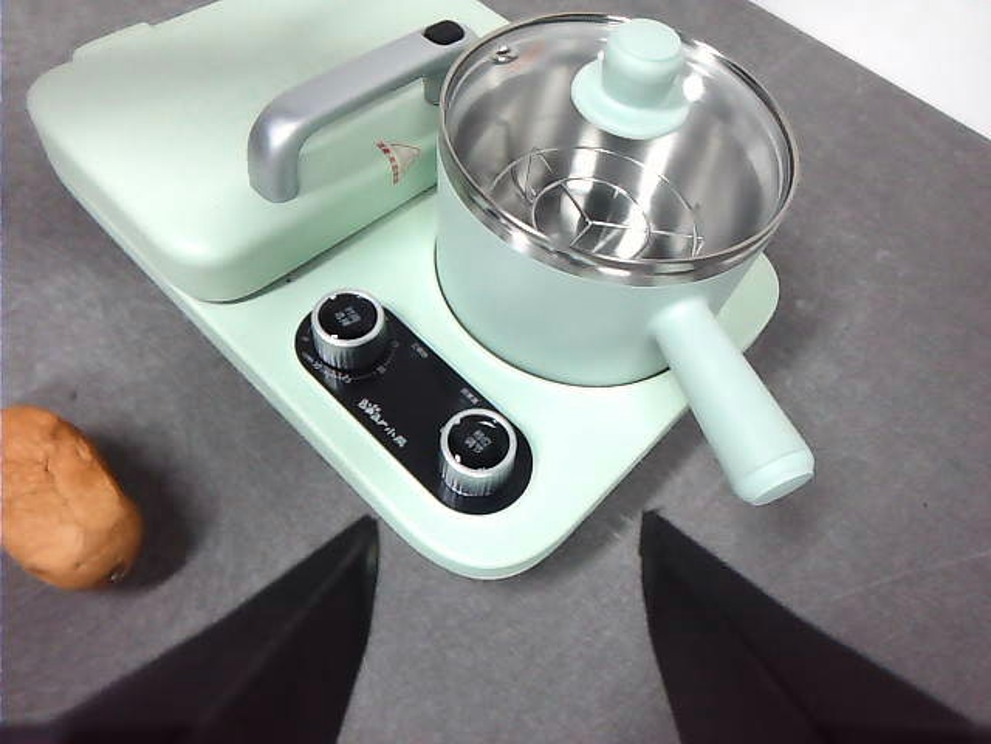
1. Find: distance between gripper tips and the small knob at x=476, y=437.
Options: 17.6 cm | 29.2 cm
17.6 cm
2. If you want to line up with the potato, is it a left or a right move?
Options: right | left
left
3. So is the lid knob at x=627, y=92 left of the fingers, or right of them?
Options: left | right
right
